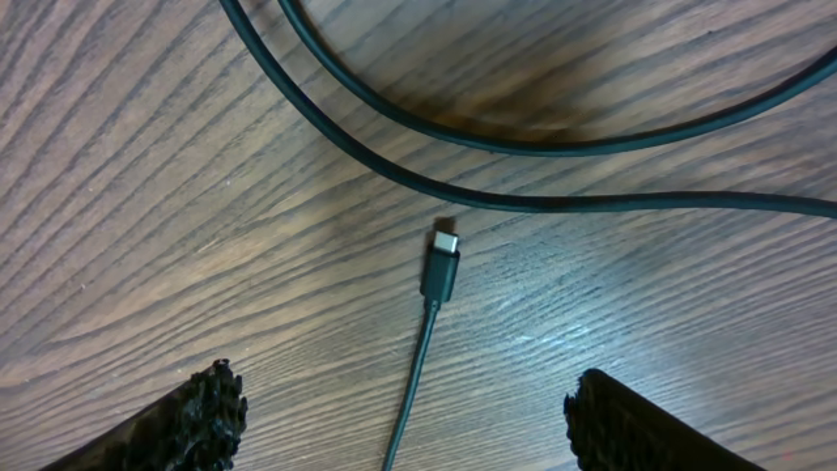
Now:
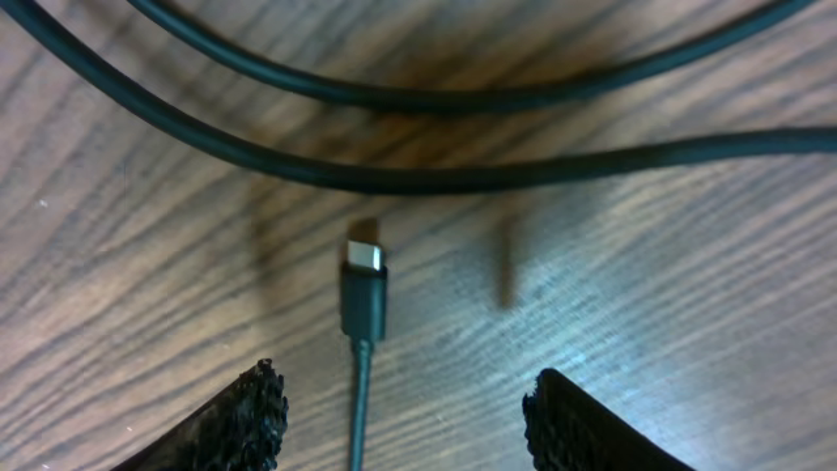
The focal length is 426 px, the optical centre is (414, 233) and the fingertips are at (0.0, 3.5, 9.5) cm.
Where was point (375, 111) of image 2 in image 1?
[467, 147]
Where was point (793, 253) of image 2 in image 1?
[742, 271]
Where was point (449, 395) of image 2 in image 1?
[485, 348]
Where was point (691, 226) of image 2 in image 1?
[673, 245]
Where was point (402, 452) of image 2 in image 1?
[444, 388]
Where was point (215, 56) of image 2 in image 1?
[367, 101]
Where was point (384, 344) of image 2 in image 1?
[447, 305]
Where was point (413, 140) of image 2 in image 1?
[490, 167]
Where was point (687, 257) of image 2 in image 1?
[668, 266]
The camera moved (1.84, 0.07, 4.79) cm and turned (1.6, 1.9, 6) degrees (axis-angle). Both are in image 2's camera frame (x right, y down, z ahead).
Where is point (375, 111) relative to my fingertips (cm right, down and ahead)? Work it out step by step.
Match in image 1: (467, 147)
Lens distortion: small
With the camera's turn undone = (467, 147) rotated by (-1.6, -1.9, -6) degrees = (444, 155)
Shift in x = 444 − 375 = 69 px
Pixels from centre = 444 − 414 = 30 px
Depth = (focal length × move right − pixels from centre × move ahead) / shift = (426 × 1.84 − 30 × 4.79) / 69 = (783.84 − 143.7) / 69 = 640.14 / 69 = 9.3 cm
Right of the camera = (x − centre x) × depth / focal length = (375 − 414) × 9.3 / 426 = -0.9 cm
Down from the camera = (y − centre y) × depth / focal length = (111 − 233) × 9.3 / 426 = -2.7 cm
From the fingertips = (right, down, depth) − fingertips = (-0.9, -2.7, 9.3) − (0.0, 3.5, 9.5) = (-0.9, -6.2, -0.2) cm
If I closed now, would that point be between the fingertips? no
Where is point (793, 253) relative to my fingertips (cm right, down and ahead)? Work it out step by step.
Match in image 1: (742, 271)
Lens distortion: small
With the camera's turn undone = (742, 271) rotated by (-1.6, -1.9, -6) degrees = (723, 249)
Shift in x = 723 − 793 = -70 px
Pixels from centre = 723 − 414 = 309 px
Depth = (focal length × move right − pixels from centre × move ahead) / shift = (426 × 1.84 − 309 × 4.79) / (-70) = (783.84 − 1480.11) / (-70) = -696.27 / (-70) = 9.9 cm
Right of the camera ≈ 9.0 cm
Down from the camera ≈ 0.5 cm
From the fingertips = (right, down, depth) − fingertips = (9.0, 0.5, 9.9) − (0.0, 3.5, 9.5) = (9.0, -3.0, 0.4) cm
If I closed now, would that point be between the fingertips? no
